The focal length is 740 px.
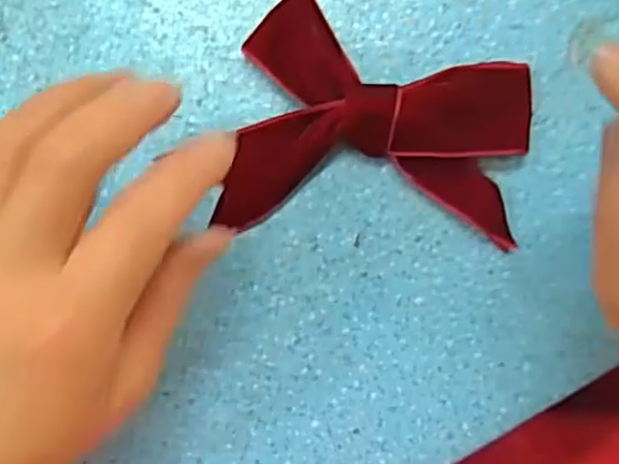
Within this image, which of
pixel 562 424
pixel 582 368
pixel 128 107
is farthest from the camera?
pixel 562 424

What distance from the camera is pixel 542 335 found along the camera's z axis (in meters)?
0.296

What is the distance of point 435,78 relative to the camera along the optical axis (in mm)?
293

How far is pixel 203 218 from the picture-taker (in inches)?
11.73

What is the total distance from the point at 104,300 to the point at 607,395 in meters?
0.294

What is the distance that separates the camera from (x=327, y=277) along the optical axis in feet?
0.974

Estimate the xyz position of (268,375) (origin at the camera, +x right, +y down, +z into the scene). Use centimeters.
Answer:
(-1.6, 5.6, 29.5)

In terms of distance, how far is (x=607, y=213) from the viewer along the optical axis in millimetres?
230

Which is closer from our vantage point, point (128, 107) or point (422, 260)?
point (128, 107)

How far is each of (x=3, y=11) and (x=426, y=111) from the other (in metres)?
0.176

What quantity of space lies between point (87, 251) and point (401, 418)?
5.73 inches

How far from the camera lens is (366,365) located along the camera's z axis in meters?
0.295

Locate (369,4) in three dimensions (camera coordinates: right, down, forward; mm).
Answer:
(25, -95, 303)

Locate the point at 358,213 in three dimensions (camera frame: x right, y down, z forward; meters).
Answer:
(0.020, -0.008, 0.299)

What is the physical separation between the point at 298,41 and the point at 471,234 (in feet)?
0.344

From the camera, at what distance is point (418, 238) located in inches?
11.75

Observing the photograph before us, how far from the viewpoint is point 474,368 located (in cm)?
29.6

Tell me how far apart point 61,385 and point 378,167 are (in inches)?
5.84

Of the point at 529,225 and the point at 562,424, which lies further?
the point at 562,424

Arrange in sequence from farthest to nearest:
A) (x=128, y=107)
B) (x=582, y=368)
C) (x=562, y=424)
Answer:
(x=562, y=424)
(x=582, y=368)
(x=128, y=107)

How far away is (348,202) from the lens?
299 mm

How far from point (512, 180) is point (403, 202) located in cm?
4.5
